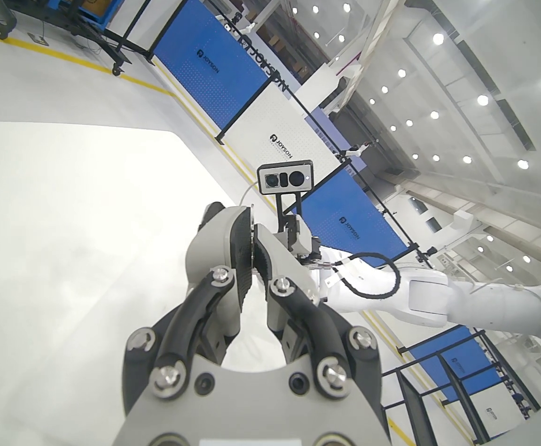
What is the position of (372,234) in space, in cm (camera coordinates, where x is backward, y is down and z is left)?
(-331.6, 17.4, -146.9)

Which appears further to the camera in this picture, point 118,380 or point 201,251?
point 118,380

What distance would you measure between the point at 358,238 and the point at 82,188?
3.453m

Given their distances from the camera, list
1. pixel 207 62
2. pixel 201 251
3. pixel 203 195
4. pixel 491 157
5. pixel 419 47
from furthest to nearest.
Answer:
pixel 491 157 > pixel 419 47 > pixel 207 62 > pixel 203 195 > pixel 201 251

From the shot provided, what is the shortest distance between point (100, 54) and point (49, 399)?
2896 mm

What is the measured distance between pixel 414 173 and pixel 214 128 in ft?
17.466

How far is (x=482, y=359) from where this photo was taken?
10.166 feet

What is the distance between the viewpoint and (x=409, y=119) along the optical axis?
5214 millimetres

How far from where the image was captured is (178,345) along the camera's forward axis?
65 mm

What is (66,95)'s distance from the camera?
131.3 cm

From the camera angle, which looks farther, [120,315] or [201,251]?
[120,315]

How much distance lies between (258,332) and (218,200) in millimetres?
348

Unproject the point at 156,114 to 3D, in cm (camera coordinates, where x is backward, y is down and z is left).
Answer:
(-216.1, -107.7, 112.8)

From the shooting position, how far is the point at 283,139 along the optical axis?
2.972 m

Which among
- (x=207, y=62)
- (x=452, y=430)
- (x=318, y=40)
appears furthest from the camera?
(x=318, y=40)

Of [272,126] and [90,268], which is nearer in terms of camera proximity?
[90,268]

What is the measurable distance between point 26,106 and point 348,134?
6.250m

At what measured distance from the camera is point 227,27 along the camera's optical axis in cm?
268.7

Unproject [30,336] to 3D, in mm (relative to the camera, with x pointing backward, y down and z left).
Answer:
(-167, 99, 208)

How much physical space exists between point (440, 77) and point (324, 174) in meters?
2.991

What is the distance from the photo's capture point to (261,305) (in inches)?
18.96

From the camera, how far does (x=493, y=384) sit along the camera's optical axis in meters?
3.088

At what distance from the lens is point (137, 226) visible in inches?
13.15
